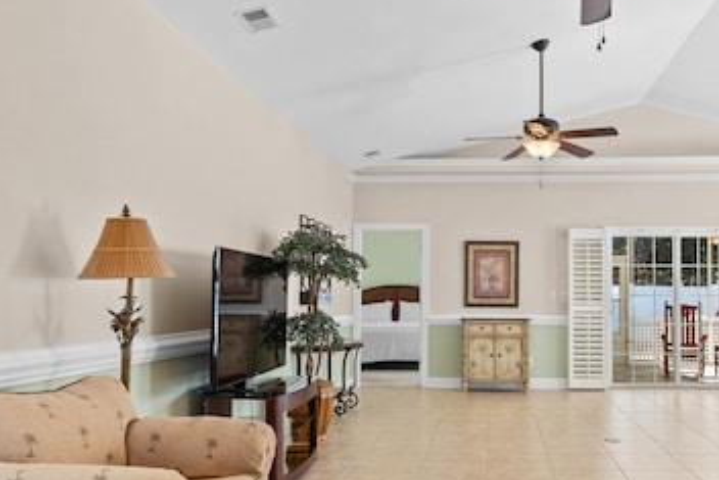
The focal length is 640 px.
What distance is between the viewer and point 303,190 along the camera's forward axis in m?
6.22

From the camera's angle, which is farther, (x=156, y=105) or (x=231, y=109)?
(x=231, y=109)

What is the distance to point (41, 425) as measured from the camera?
2215mm

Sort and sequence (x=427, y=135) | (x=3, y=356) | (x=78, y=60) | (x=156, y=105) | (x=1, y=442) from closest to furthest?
(x=1, y=442) < (x=3, y=356) < (x=78, y=60) < (x=156, y=105) < (x=427, y=135)

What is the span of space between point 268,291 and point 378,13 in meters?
1.97

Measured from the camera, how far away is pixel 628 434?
197 inches

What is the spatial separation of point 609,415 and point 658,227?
2.77 metres

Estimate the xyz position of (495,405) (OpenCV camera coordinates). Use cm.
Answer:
(145, 176, 655)

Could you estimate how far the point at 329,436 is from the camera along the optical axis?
5.42 metres

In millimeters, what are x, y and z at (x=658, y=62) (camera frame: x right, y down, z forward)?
(3005, -1795, 6070)

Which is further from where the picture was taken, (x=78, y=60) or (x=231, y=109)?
(x=231, y=109)

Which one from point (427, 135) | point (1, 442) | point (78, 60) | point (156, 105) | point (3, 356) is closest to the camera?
point (1, 442)

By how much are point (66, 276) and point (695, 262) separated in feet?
22.8

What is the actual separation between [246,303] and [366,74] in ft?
6.60

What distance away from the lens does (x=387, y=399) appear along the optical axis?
7.07m

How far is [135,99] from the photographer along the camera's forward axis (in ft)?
11.4

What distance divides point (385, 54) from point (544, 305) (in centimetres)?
426

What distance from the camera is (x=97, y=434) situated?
249 centimetres

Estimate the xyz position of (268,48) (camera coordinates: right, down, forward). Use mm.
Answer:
(-542, -1212, 4284)

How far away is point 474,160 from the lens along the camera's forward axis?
25.8 ft

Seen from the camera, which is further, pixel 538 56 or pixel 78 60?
pixel 538 56

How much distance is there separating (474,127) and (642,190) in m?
2.30

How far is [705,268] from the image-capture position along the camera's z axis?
731 cm
